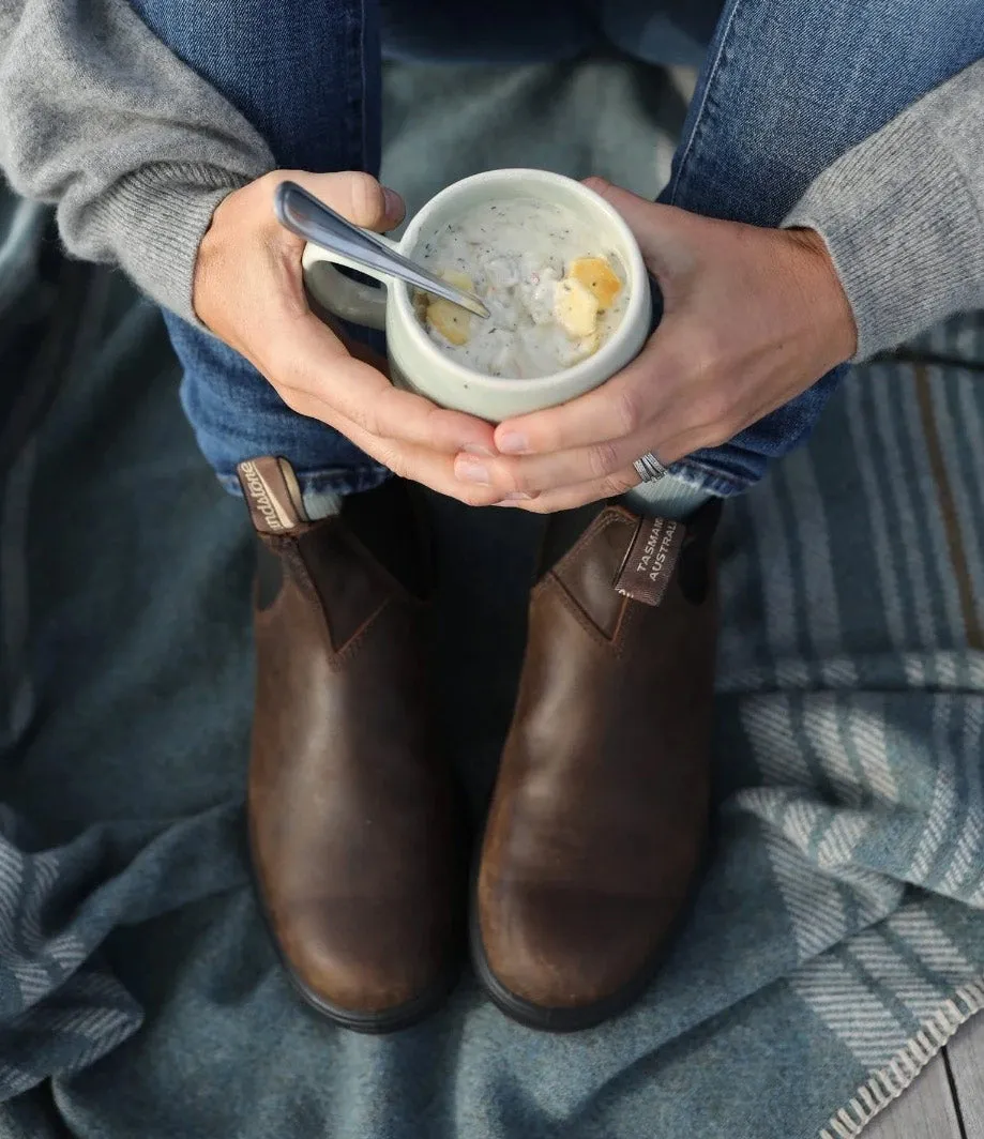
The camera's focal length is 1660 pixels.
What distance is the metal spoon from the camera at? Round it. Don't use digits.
Twenty-three inches.
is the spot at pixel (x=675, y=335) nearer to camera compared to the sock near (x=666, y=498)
Yes.
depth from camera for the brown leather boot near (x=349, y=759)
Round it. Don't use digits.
Thirty-two inches.
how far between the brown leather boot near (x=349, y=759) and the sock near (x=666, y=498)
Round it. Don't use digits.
Eight inches.
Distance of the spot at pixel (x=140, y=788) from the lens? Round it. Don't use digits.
Thirty-six inches.
